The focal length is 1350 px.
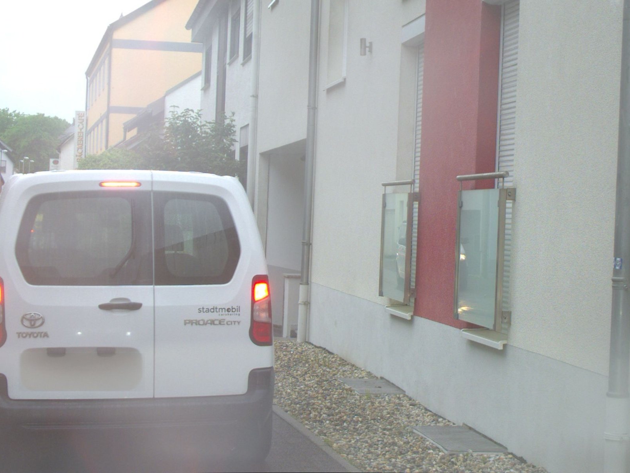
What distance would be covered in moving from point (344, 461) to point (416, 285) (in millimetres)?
3022

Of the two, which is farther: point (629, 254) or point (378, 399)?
point (378, 399)

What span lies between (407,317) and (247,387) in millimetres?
4346

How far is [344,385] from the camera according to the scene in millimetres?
12440

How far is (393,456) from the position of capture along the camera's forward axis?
29.6 ft

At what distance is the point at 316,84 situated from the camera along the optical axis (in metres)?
17.7

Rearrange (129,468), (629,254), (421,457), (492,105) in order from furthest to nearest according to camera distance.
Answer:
(492,105) > (421,457) > (129,468) > (629,254)

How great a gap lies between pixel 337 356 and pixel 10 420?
25.4ft

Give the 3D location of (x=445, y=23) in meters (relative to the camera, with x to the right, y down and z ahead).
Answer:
(1.08, -1.74, 11.11)

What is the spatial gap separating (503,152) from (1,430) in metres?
4.24

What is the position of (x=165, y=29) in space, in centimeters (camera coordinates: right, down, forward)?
(-629, -864, 5671)

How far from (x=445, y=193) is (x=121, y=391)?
13.8 feet

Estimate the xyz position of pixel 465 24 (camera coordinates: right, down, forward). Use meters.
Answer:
(1.17, -1.64, 10.52)

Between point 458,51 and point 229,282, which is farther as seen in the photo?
point 458,51

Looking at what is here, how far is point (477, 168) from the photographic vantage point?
33.0 ft

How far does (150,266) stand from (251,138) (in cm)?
1790

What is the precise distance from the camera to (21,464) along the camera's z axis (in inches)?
293

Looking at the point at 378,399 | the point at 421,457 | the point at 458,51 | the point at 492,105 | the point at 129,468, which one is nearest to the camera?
the point at 129,468

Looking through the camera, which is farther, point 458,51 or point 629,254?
point 458,51

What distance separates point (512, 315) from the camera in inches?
354

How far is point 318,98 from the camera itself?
1760 centimetres

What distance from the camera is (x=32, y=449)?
7.50 m

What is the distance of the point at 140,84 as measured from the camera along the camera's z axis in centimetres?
5659
